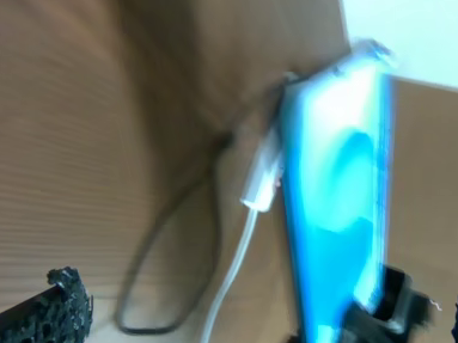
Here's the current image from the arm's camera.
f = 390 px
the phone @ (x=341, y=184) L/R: Right
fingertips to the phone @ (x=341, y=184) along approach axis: 7.2cm
